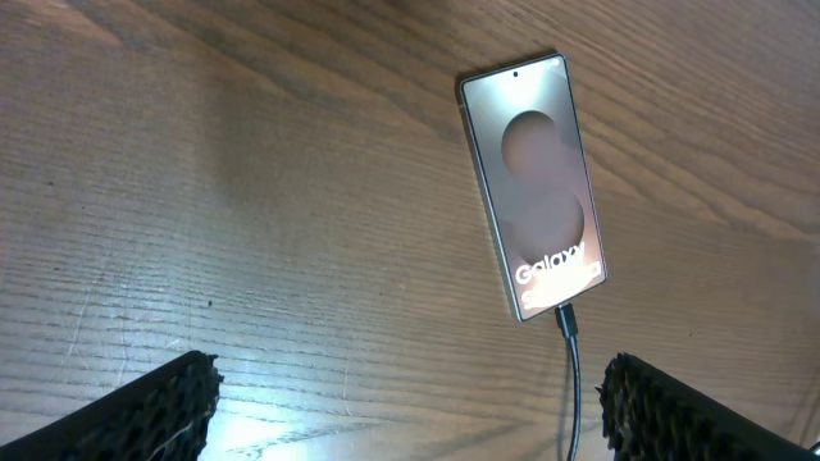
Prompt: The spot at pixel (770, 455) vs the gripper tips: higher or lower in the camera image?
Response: lower

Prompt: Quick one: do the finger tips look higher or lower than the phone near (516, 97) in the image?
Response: lower

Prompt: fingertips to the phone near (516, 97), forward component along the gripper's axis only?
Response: ~19.4 cm

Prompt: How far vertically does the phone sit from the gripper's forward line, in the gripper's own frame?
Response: up by 3.3 cm

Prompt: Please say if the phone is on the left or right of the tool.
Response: right

